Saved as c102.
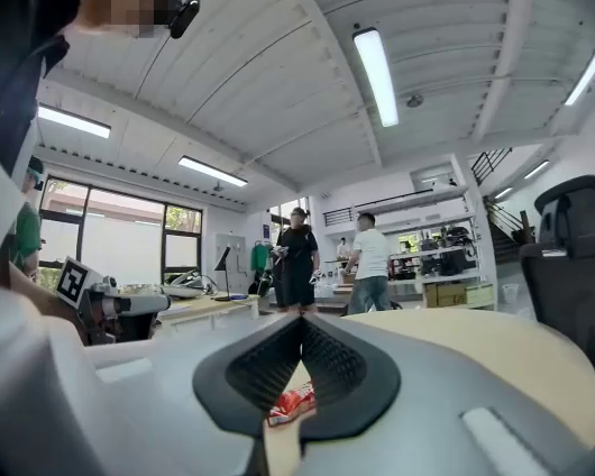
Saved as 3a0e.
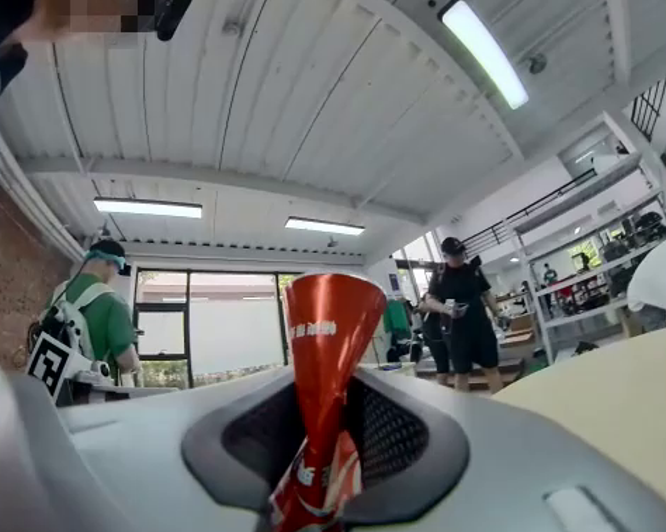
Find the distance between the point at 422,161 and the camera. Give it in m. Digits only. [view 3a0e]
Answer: 2.34
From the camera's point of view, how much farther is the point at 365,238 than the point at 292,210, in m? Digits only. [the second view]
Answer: 1.28
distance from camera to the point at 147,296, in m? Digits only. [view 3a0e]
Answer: 2.86
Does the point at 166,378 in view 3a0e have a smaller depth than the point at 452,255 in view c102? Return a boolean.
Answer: true
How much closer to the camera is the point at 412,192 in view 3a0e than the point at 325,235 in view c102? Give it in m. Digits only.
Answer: 5.22
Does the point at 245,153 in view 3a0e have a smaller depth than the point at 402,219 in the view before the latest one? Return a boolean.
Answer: true
